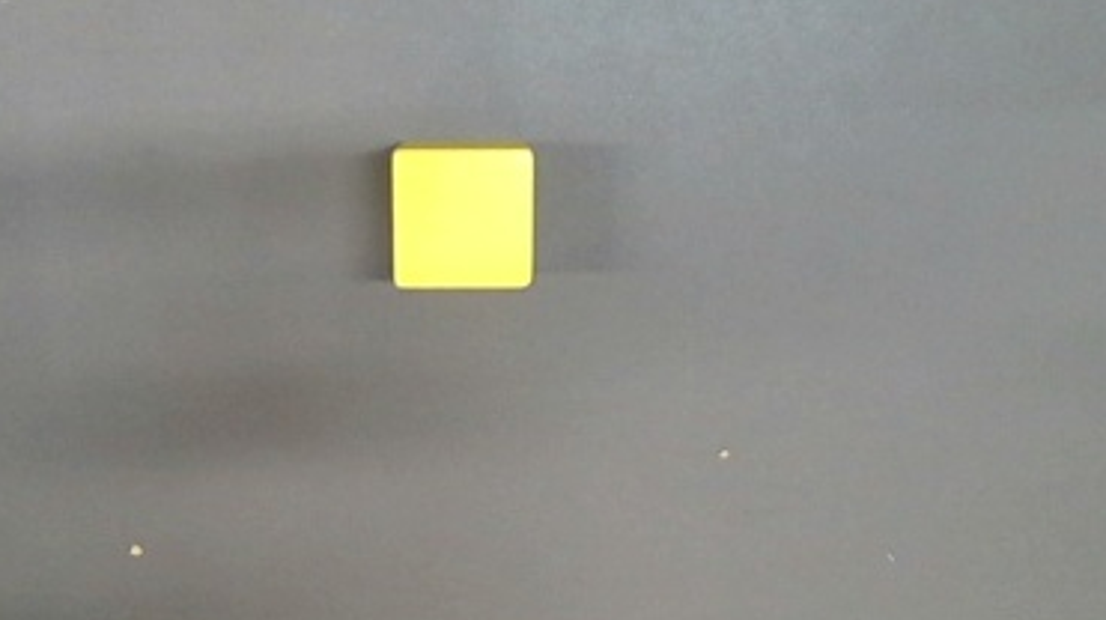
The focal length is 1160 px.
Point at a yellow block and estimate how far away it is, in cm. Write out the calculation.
Pixel: (463, 198)
Opposite edges: (462, 147), (462, 287)
Size in the image = 287 − 147 = 140 px
True size ≈ 4.9 cm
Depth = focal length × true size / size in the image = 1160 × 4.9 / 140 = 40.6 cm
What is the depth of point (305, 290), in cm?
46.3
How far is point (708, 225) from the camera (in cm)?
45.1
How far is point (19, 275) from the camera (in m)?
0.467
